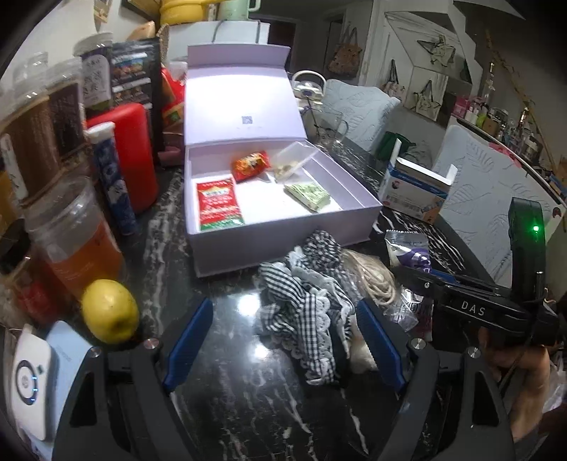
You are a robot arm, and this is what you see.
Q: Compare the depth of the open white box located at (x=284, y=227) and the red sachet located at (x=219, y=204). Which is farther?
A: the red sachet
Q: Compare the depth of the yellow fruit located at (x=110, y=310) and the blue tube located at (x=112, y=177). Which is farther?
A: the blue tube
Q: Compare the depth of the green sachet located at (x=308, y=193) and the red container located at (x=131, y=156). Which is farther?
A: the green sachet
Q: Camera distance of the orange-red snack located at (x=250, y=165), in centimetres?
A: 33.7 centimetres
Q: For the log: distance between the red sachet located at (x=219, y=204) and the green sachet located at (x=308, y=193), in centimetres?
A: 13.3 centimetres
